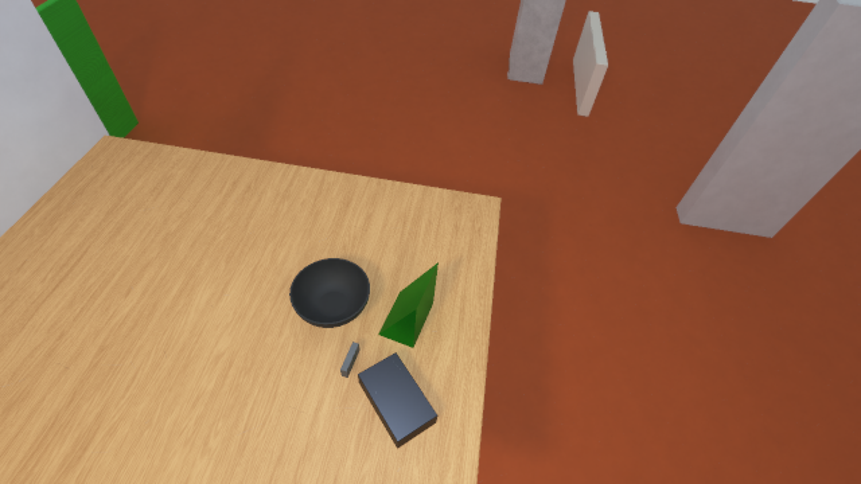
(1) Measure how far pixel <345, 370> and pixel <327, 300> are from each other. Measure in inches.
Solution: 6.0
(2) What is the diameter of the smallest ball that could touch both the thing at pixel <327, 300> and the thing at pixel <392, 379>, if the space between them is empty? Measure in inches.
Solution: 3.4
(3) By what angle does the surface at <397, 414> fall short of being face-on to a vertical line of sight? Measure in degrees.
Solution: 0
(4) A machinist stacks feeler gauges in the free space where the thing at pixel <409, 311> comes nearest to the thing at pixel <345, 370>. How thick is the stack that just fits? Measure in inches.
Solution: 1.7
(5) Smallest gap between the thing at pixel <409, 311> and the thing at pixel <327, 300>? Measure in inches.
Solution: 1.8
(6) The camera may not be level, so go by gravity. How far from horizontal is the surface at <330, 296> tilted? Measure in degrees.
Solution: 2
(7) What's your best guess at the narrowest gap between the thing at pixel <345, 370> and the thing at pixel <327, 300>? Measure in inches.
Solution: 1.3
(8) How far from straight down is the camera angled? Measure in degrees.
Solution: 40
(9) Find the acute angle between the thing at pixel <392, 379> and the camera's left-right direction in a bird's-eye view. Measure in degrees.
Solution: 56
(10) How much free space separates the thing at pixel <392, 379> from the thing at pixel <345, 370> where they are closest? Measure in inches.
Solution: 0.8
